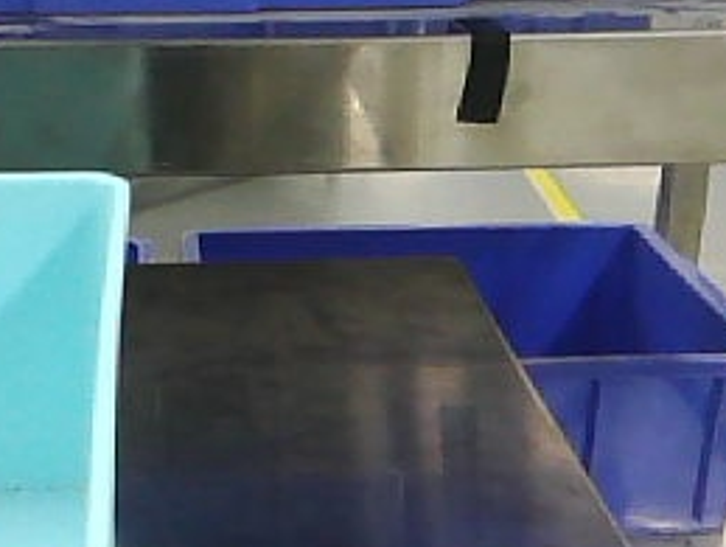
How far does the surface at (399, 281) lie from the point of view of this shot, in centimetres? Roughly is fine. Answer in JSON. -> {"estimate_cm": 62}
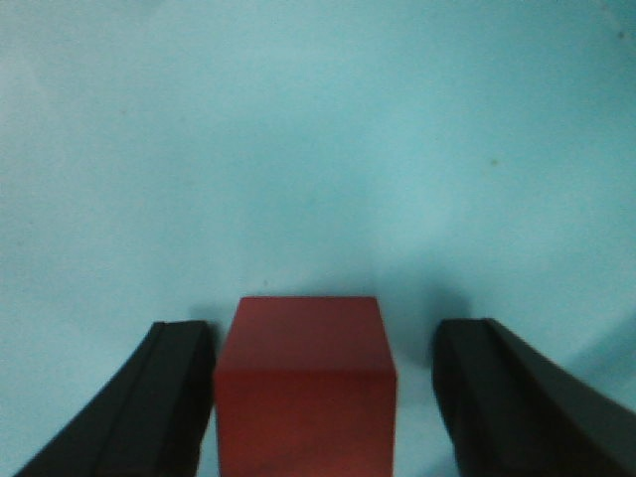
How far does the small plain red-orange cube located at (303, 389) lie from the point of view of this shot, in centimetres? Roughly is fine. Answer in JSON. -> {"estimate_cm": 10}
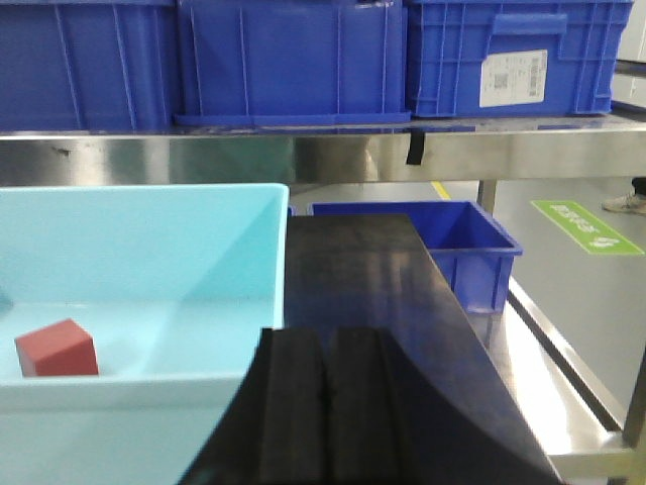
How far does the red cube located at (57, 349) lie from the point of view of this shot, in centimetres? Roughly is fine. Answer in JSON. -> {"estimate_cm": 32}
